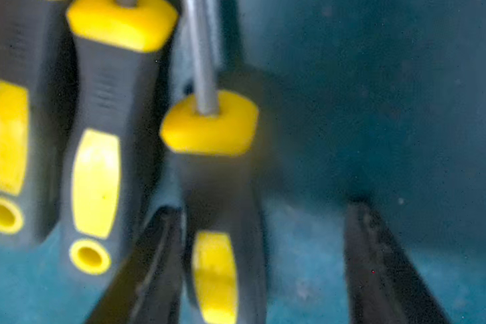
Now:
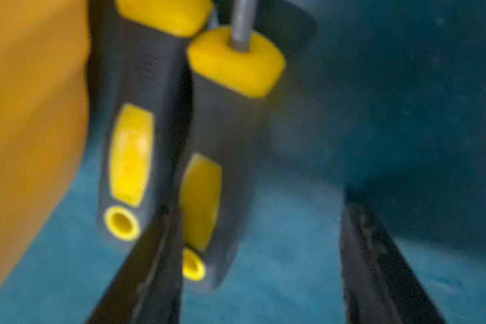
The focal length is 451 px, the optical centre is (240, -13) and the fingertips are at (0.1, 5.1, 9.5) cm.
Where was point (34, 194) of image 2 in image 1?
out of view
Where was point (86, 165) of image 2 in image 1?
out of view
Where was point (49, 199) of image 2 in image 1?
out of view
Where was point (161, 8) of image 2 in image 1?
out of view
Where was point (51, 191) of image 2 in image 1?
out of view
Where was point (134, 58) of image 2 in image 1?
[2, 28]
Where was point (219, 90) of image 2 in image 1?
[106, 49]
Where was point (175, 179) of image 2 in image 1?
[65, 162]
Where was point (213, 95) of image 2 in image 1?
[100, 57]
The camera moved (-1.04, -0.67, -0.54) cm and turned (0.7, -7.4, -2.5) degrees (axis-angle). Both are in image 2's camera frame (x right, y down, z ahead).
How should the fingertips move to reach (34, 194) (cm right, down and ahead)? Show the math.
Match in image 1: out of view, so can't triangulate
Depth by eye ~ 9.5 cm
Right of the camera ~ -4.4 cm
Down from the camera ~ 4.1 cm
Offset = (right, down, depth) - fingertips = (-4.4, 4.1, 9.5) - (0.1, 5.1, 9.5) = (-4.5, -1.0, 0.0) cm
Between the fingers? maybe
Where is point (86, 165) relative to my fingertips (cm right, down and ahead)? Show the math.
Match in image 1: out of view, so can't triangulate
Depth by eye ~ 11.9 cm
Right of the camera ~ -4.1 cm
Down from the camera ~ 4.4 cm
Offset = (right, down, depth) - fingertips = (-4.1, 4.4, 11.9) - (0.1, 5.1, 9.5) = (-4.2, -0.7, 2.4) cm
Between the fingers? no
